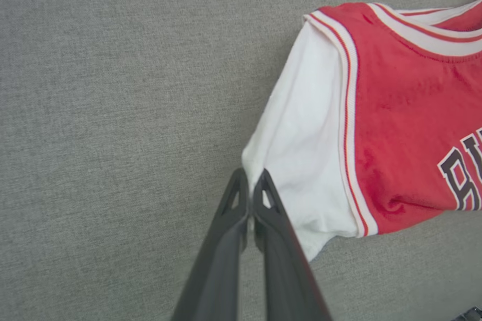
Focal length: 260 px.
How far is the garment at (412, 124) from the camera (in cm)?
20.3
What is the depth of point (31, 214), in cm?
14.6
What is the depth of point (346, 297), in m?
0.190
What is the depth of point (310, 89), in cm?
14.8
